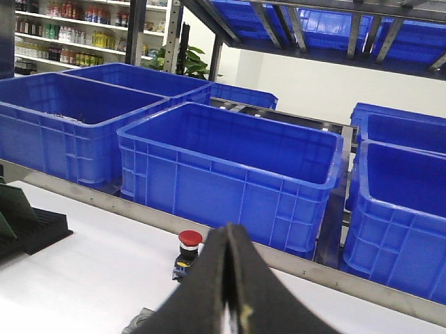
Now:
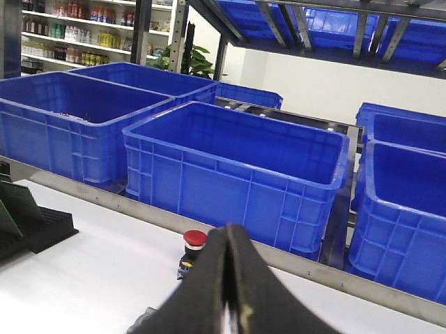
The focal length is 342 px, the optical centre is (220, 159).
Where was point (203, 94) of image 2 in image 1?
[198, 94]
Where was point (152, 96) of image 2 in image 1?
[147, 97]
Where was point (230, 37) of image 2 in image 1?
[224, 38]
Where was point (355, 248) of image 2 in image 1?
[350, 247]
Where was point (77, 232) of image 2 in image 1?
[72, 233]
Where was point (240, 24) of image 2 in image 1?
[234, 24]
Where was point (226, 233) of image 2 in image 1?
on the gripper
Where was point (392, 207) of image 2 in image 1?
[386, 206]
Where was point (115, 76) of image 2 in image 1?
[109, 77]
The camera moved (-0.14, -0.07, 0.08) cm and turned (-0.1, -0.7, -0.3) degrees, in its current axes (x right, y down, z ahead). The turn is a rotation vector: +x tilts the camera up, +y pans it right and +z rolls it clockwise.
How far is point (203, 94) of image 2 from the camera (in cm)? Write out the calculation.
In image 1: (198, 94)
Lens distortion: small
Corrected for the turn = (198, 94) rotated by (0.1, 0.7, 0.3) degrees = (203, 93)
Parallax in y = 93 − 94 = -1 px, too small to triangulate
Depth by eye ≈ 112.5 cm
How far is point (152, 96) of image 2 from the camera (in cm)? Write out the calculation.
In image 1: (147, 97)
Lens distortion: small
Corrected for the turn = (147, 97) rotated by (0.1, 0.7, 0.3) degrees = (152, 96)
Parallax in x = 152 − 152 = 0 px, too small to triangulate
Depth by eye ≈ 98.6 cm
